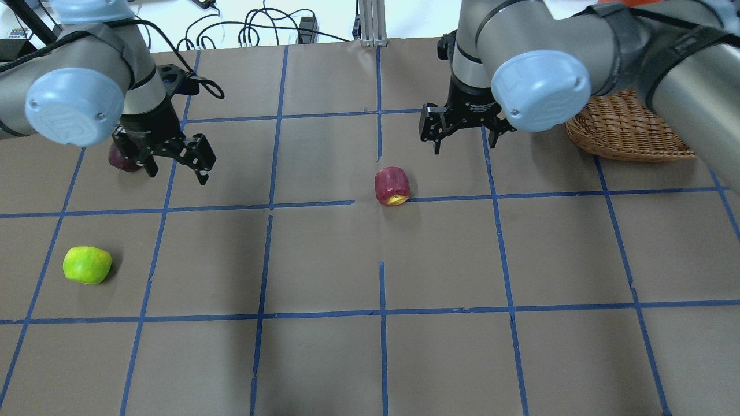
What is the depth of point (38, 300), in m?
0.83
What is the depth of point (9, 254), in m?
0.88
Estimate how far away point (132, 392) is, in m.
0.75
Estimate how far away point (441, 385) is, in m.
0.72
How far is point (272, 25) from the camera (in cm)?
120.3
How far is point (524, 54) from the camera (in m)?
0.36
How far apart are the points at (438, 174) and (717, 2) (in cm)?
57.8
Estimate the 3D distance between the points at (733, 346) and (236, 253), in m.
0.96
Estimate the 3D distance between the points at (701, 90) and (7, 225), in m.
1.24
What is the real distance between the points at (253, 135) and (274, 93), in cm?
13.3
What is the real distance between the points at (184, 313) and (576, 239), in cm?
80.7
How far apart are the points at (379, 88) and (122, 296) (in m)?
0.74
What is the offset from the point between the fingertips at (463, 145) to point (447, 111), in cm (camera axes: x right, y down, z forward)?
-4.4, -3.6, -9.3
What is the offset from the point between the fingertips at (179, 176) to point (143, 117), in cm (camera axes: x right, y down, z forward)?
1.9, -7.1, -14.4
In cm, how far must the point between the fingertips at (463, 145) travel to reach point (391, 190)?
19.8
